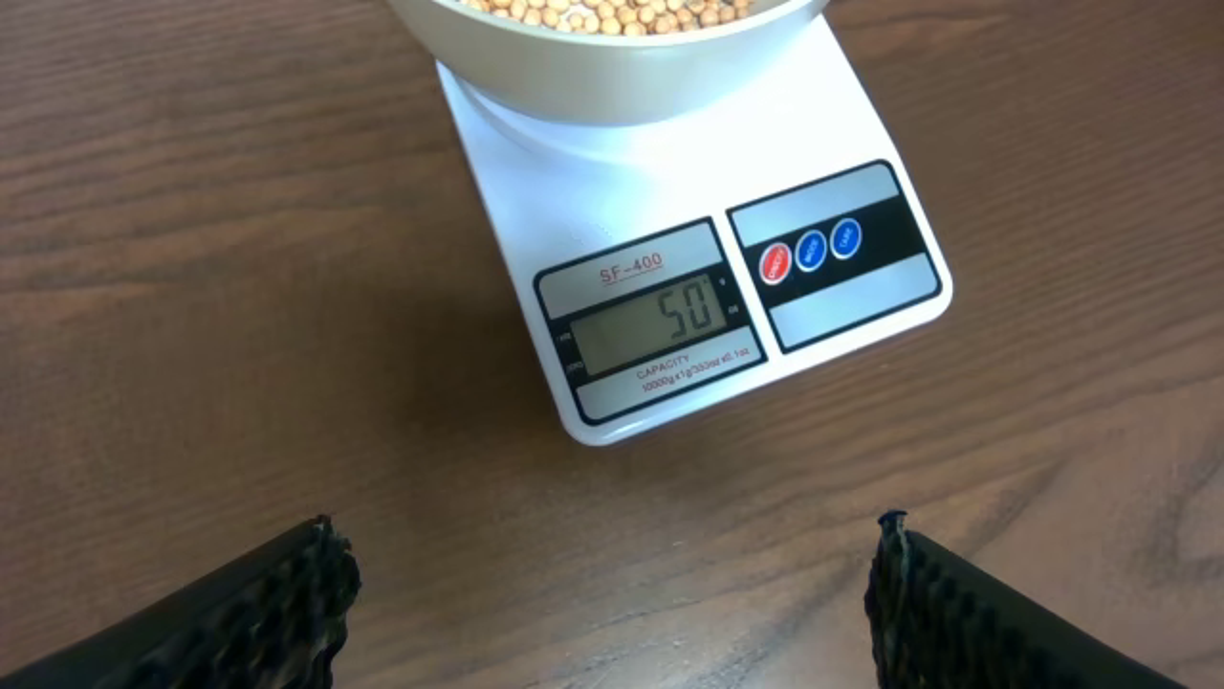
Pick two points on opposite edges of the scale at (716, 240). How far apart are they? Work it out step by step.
Physical size ≈ 15.0 cm
Edges: (506, 261), (882, 126)
Size in pixels = √((882 − 506)² + (261 − 126)²) = 400 px
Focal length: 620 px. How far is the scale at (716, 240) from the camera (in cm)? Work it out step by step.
Depth = focal length × physical size / size in pixels = 620 × 15.0 / 400 = 23.2 cm
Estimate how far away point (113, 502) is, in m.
0.206
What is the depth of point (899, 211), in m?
0.229
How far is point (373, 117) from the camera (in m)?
0.248
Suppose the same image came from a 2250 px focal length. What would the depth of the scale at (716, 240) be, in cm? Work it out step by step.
Depth = focal length × physical size / size in pixels = 2250 × 15.0 / 400 = 84.4 cm
